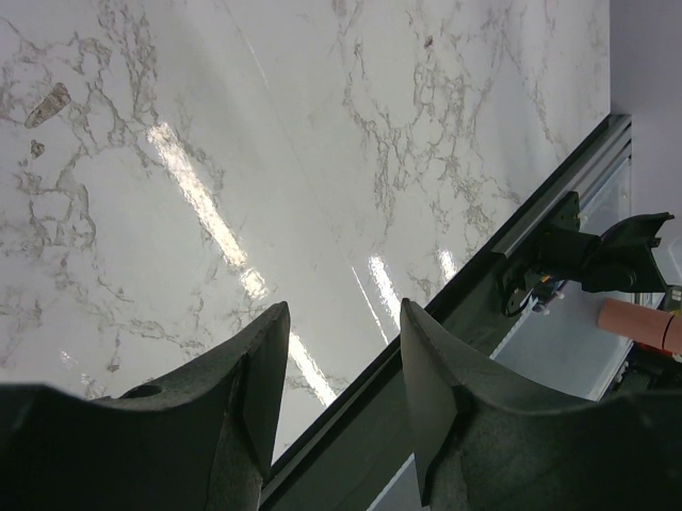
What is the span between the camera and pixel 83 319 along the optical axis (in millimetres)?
232

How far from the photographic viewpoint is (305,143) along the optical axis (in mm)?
297

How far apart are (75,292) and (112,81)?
0.376ft

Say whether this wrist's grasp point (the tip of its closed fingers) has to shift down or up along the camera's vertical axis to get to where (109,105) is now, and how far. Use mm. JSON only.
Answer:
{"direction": "up", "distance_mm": 98}

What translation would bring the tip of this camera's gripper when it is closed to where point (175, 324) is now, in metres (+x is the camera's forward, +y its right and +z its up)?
(0.118, -0.109, -0.024)

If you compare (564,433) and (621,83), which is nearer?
(564,433)

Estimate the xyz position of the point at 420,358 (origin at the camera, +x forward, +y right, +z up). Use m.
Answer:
(0.109, 0.019, -0.026)

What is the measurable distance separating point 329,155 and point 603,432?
29.3 centimetres

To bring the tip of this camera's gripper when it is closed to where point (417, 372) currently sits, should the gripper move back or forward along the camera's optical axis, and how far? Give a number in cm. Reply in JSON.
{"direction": "back", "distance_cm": 3.6}

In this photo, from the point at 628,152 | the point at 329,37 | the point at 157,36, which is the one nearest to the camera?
the point at 157,36

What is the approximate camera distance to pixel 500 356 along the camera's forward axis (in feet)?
1.846

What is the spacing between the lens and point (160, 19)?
8.77 inches

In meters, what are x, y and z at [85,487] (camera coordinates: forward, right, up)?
(0.041, -0.026, -0.023)

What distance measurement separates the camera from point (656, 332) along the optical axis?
71.9 centimetres

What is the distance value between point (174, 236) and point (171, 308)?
0.046m

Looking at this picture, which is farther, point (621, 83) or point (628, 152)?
point (628, 152)

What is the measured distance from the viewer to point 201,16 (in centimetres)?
23.5

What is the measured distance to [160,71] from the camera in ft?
0.749

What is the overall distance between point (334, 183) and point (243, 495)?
0.847 ft

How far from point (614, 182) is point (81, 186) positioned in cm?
74.2

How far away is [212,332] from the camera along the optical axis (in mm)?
285

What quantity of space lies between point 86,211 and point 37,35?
0.276ft

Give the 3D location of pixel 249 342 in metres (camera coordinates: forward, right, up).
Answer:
(0.103, -0.024, -0.021)

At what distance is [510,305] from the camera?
530 millimetres

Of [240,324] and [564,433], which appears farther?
[240,324]

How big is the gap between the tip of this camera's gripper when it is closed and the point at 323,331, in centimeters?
20.6

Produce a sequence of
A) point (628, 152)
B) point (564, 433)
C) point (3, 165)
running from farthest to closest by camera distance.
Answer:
1. point (628, 152)
2. point (3, 165)
3. point (564, 433)
